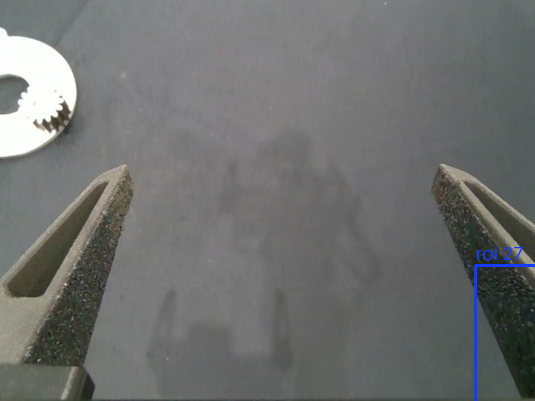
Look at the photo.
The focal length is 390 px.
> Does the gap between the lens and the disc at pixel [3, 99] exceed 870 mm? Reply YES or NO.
NO
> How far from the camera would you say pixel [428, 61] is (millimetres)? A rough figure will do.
about 499 mm
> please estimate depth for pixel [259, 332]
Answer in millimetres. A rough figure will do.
about 379 mm
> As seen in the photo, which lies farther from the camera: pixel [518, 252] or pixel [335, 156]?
pixel [335, 156]
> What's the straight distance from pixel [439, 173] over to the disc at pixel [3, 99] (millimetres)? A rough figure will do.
about 445 mm
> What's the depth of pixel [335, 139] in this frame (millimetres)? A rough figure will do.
about 448 mm
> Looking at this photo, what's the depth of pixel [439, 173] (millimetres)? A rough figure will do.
about 127 mm
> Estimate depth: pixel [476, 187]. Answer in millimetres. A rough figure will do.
about 114 mm
